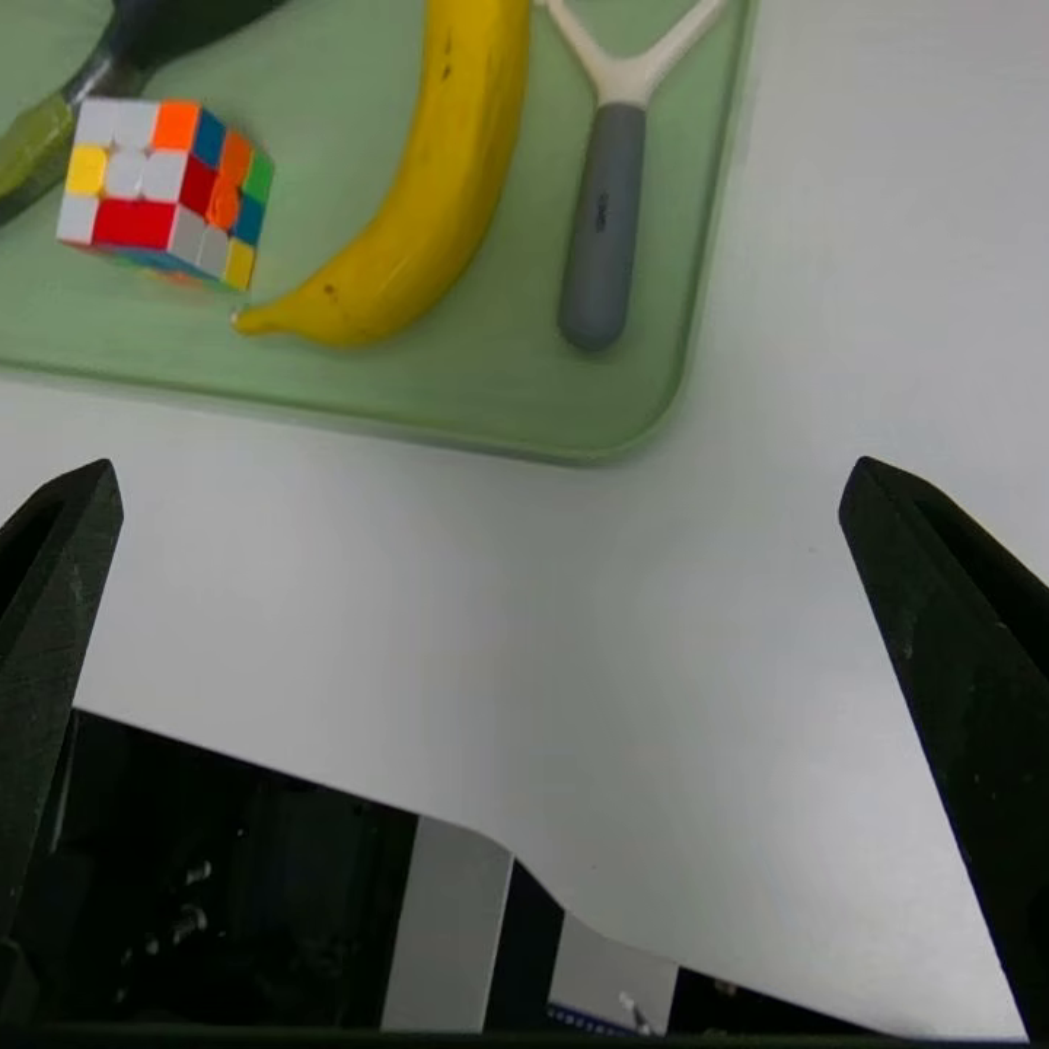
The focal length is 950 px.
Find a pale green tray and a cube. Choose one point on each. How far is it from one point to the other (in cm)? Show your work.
Pale green tray: at (477, 380), depth ≈ 35.6 cm
Cube: at (165, 172), depth ≈ 34.3 cm
Gap across the image ≈ 13.6 cm
Depth gap = 35.6 - 34.3 = 1.3 cm
Total distance = √(gap across the image² + depth gap²) = √(13.6² + 1.3²) = 13.7 cm
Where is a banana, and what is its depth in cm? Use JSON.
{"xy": [379, 286], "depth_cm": 33.6}
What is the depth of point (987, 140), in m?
0.298
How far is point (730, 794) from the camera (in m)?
0.320
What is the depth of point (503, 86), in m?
0.328
